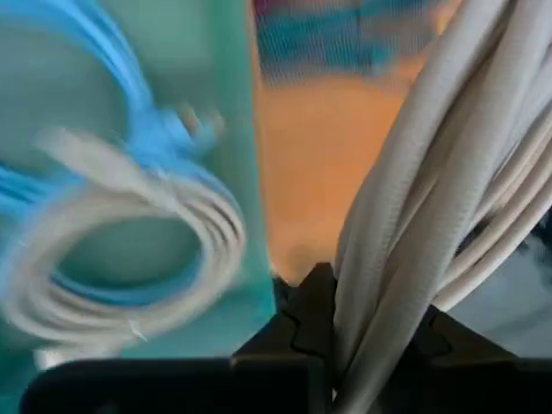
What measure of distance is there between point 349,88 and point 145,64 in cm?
14.5

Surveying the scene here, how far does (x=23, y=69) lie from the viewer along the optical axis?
219 millimetres

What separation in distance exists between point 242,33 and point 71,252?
0.611 feet

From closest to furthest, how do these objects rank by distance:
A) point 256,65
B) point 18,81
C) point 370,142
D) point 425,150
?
point 425,150 → point 18,81 → point 256,65 → point 370,142

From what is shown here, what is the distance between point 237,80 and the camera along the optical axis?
0.254 metres

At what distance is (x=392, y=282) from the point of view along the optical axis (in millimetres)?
66

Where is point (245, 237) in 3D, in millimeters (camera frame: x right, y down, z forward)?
(-22, 23, 283)

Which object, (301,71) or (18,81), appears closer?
(18,81)

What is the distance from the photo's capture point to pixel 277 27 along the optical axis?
9.89 inches

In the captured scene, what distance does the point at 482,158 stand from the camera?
0.193 ft

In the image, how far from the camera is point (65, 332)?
0.884ft

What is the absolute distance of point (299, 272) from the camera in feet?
1.156

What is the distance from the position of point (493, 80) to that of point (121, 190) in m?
0.233

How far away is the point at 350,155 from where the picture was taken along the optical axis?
31.5 cm

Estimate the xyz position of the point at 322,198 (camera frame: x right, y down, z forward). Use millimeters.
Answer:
(41, -8, 326)

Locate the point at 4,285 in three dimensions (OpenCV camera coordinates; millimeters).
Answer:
(-172, 50, 253)

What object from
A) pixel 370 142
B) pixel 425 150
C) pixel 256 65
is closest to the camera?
pixel 425 150

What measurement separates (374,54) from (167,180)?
0.177 meters

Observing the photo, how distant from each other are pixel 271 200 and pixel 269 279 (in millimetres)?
64

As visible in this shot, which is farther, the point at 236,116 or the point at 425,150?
the point at 236,116

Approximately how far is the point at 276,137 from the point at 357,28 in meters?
0.098

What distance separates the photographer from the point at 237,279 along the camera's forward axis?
0.972 ft

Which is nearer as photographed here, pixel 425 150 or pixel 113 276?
pixel 425 150
